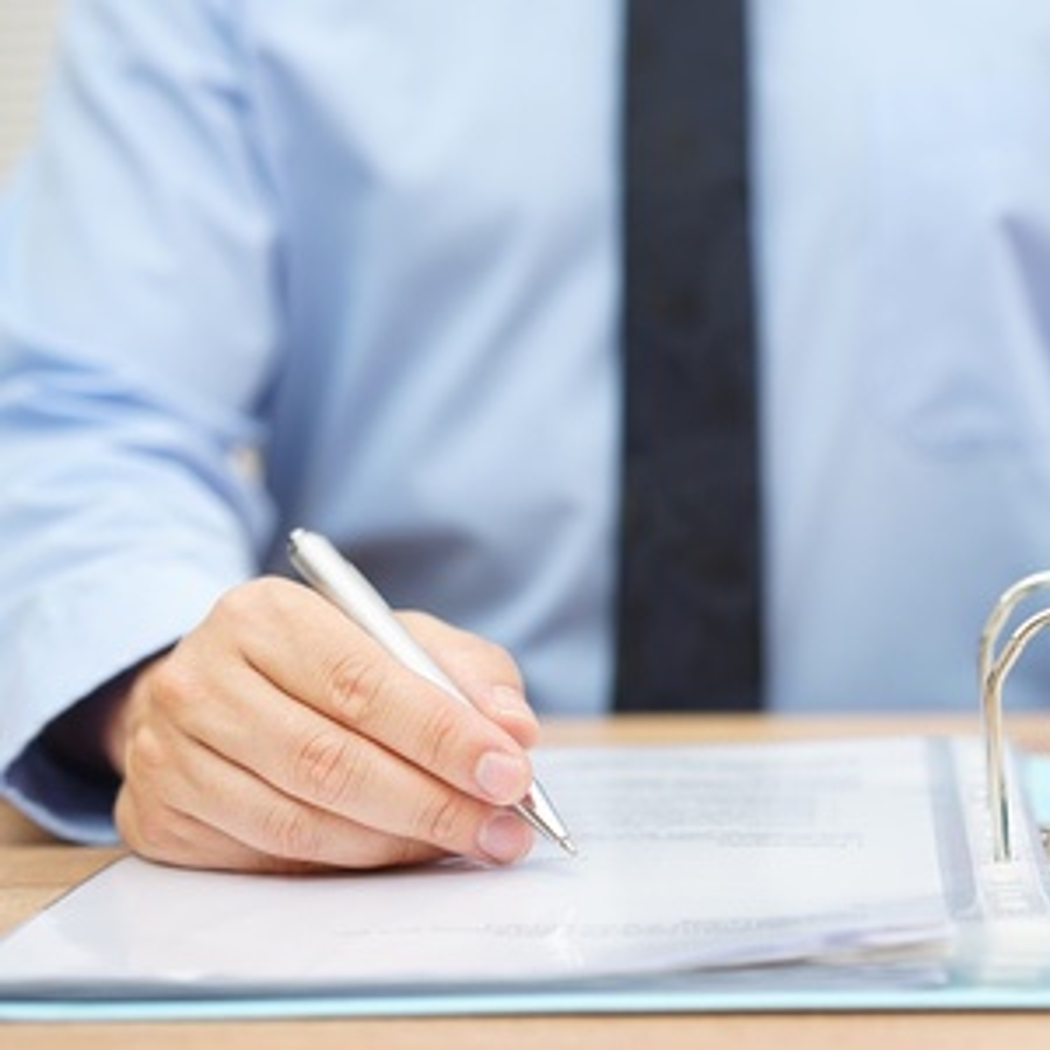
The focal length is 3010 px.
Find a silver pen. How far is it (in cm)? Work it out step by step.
Pixel: (400, 649)
Edges: (295, 530), (579, 852)
Apparent size = sqrt((579 - 295)^2 + (852 - 530)^2) = 429 px
Real size ≈ 11.5 cm
Distance from the camera = focal length * real size / apparent size = 3010 * 11.5 / 429 = 80.7 cm
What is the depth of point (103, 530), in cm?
98.4
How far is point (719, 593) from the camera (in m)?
1.145
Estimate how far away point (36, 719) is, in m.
0.903
